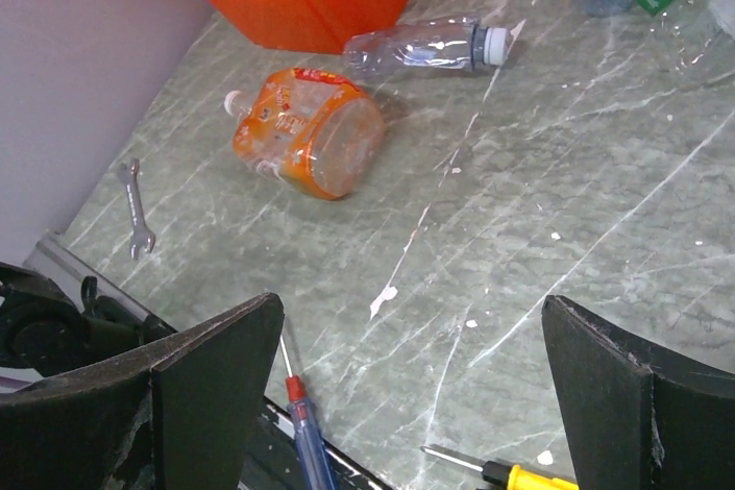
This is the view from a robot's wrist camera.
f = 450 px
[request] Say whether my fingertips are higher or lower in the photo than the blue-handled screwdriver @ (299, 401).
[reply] Higher
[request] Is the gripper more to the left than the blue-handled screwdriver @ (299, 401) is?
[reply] No
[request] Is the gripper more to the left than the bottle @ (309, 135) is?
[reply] No
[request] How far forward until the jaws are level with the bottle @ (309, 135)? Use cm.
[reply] 25.1 centimeters
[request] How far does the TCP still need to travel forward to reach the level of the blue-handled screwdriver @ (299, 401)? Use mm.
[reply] 59 millimeters
